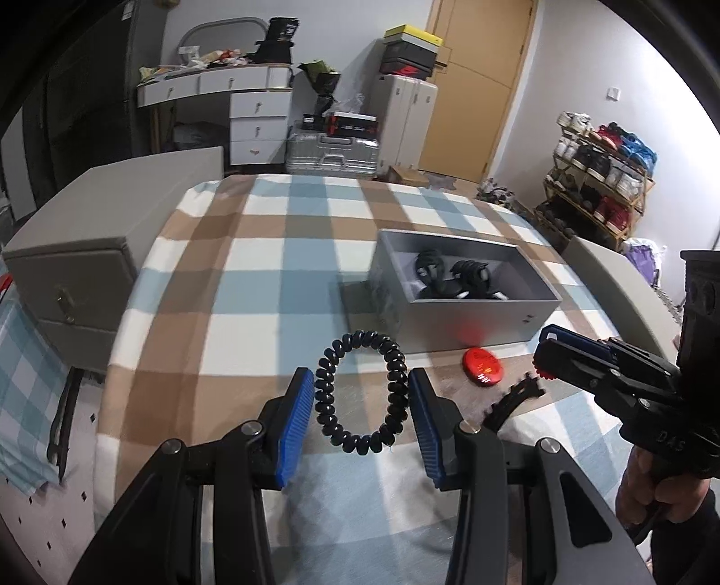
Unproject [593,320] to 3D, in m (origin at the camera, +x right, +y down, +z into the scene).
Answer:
(0.383, 0.021, 0.336)

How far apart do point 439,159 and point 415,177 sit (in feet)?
3.020

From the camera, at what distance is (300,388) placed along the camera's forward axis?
0.326 ft

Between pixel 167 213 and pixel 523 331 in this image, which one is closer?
pixel 523 331

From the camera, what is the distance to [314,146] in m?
1.202

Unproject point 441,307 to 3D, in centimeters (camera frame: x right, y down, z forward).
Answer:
(5.9, 0.0, 19.6)

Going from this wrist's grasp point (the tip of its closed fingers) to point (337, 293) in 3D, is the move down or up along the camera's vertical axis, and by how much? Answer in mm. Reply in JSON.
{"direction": "up", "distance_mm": 49}

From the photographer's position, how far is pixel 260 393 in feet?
0.608

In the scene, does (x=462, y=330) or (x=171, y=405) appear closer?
(x=171, y=405)

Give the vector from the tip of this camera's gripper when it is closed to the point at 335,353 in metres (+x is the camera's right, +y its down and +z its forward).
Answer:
(-0.012, -0.013, 0.000)

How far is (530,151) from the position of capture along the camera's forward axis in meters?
1.666

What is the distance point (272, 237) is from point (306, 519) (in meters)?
0.298

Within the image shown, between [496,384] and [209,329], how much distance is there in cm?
25.9

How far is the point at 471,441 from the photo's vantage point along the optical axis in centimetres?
6.9

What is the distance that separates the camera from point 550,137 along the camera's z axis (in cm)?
142.5

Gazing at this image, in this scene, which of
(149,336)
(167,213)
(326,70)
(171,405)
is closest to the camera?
(171,405)

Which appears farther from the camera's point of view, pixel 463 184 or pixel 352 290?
pixel 463 184

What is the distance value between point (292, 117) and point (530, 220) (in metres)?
1.721

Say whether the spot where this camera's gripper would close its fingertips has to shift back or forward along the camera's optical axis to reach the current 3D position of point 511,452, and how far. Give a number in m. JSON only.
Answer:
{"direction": "back", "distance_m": 0.064}

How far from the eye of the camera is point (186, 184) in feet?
1.105

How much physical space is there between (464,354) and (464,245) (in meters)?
0.118

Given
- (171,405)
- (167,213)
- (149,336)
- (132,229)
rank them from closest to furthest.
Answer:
(171,405) → (149,336) → (132,229) → (167,213)

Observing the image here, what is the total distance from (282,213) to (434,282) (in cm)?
24.1

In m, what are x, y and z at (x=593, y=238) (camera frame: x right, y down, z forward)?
(1.326, -0.392, 1.121)

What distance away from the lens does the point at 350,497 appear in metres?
0.145

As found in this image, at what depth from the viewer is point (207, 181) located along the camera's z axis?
413mm

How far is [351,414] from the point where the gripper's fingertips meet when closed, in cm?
7.1
